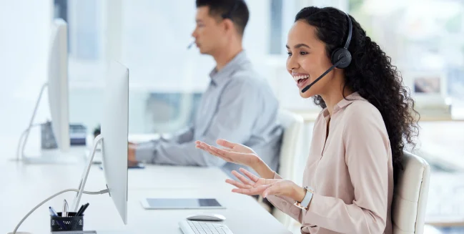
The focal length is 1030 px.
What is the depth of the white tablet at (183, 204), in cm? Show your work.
Edge pixels: (141, 204), (221, 204)
Real size ≈ 23.3 cm
Size in pixels = 221 − 141 = 80 px
Depth = focal length × real size / size in pixels = 1030 × 23.3 / 80 = 300.0 cm
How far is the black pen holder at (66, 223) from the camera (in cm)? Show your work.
Edge pixels: (49, 222), (83, 221)
Real size ≈ 8.4 cm
Size in pixels = √((83 − 49)² + (222 − 221)²) = 34 px
Depth = focal length × real size / size in pixels = 1030 × 8.4 / 34 = 254.5 cm
